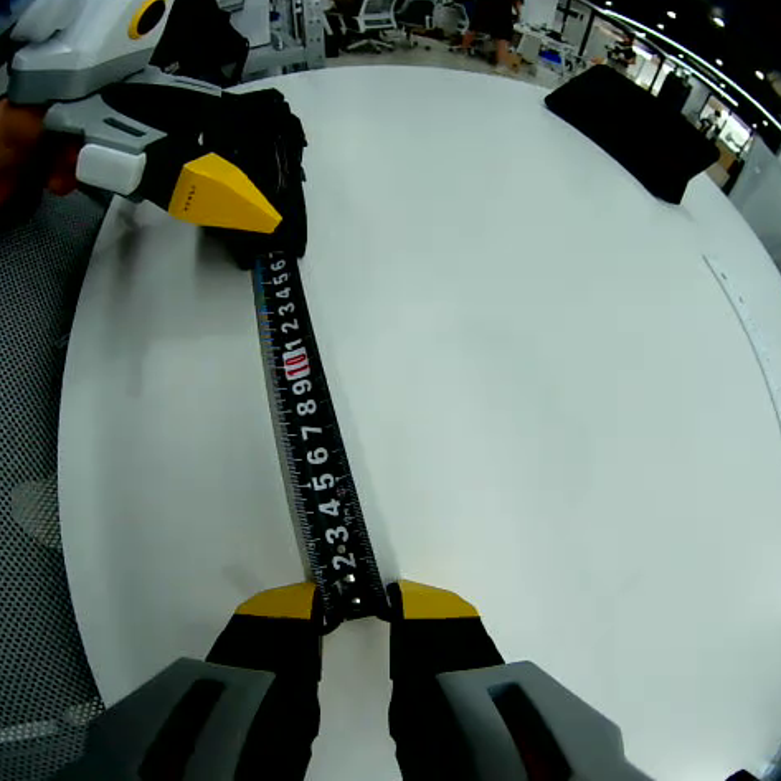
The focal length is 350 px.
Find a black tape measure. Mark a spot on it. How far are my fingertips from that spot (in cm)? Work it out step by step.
Where the fingertips would meet: at (367, 567), depth ≈ 12.5 cm
Black tape measure: at (322, 492), depth ≈ 11.8 cm
Ahead = object depth - fingertip depth = 11.8 - 12.5 = -0.7 cm
Right of the fingertips ≈ -1.6 cm
Down from the fingertips ≈ -3.2 cm
Straight-line distance = √(ahead² + right² + down²) = √((-0.7)² + (-1.6)² + (-3.2)²) = 3.6 cm
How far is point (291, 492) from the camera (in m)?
0.14
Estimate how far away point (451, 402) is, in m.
0.15
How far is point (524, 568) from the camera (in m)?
0.13
